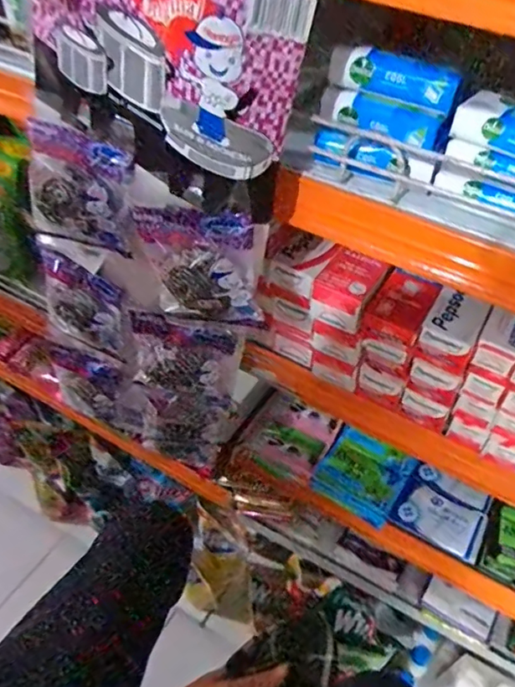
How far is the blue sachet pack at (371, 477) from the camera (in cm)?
64.4
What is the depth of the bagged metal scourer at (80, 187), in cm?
41.5
